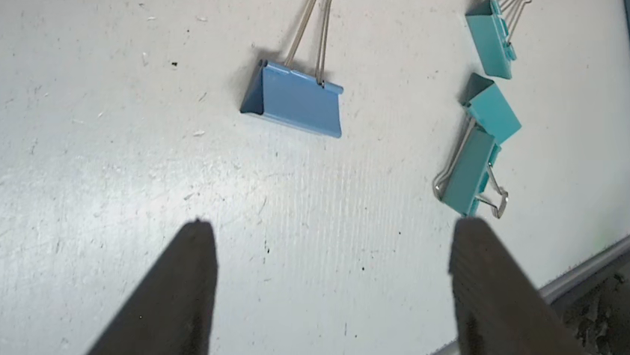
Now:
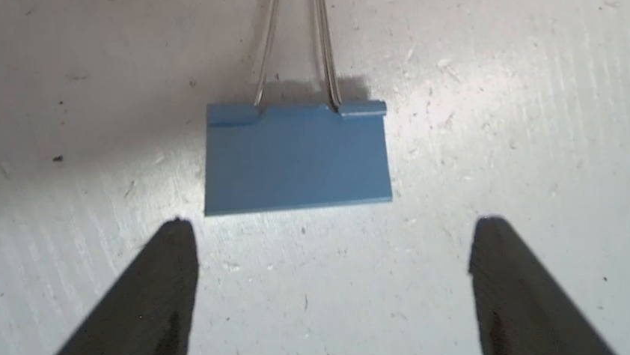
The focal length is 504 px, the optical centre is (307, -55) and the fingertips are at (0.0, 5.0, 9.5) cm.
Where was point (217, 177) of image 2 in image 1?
[258, 95]
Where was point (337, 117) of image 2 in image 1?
[319, 87]
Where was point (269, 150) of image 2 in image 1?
[288, 89]
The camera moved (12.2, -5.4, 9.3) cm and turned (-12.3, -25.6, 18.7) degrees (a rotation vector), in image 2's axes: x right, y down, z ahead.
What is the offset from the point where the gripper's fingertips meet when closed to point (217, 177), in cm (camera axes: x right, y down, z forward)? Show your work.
Same point in image 1: (258, 95)
Lens distortion: small
Corrected for the turn = (258, 95) rotated by (12.3, 25.6, -18.7) degrees = (521, -40)
Parallax in x = 521 - 217 = 304 px
Pixels from centre = 521 - 307 = 214 px
Depth = (focal length × move right - pixels from centre × move ahead) / parallax = (504 × 12.2 - 214 × 9.3) / 304 = (6148.8 - 1990.2) / 304 = 4158.6 / 304 = 13.7 cm
Right of the camera ≈ -2.5 cm
Down from the camera ≈ 5.9 cm
Offset = (right, down, depth) - fingertips = (-2.5, 5.9, 13.7) - (0.0, 5.0, 9.5) = (-2.5, 0.9, 4.2) cm
Is that point where the fingertips would close? no
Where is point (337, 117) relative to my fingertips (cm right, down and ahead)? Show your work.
Same point in image 1: (319, 87)
Lens distortion: small
Corrected for the turn = (319, 87) rotated by (12.3, 25.6, -18.7) degrees = (589, -65)
Parallax in x = 589 - 337 = 252 px
Pixels from centre = 589 - 307 = 282 px
Depth = (focal length × move right - pixels from centre × move ahead) / parallax = (504 × 12.2 - 282 × 9.3) / 252 = (6148.8 - 2622.6) / 252 = 3526.2 / 252 = 14.0 cm
Right of the camera ≈ 0.8 cm
Down from the camera ≈ 4.4 cm
Offset = (right, down, depth) - fingertips = (0.8, 4.4, 14.0) - (0.0, 5.0, 9.5) = (0.8, -0.6, 4.5) cm
Is that point where the fingertips would close? no
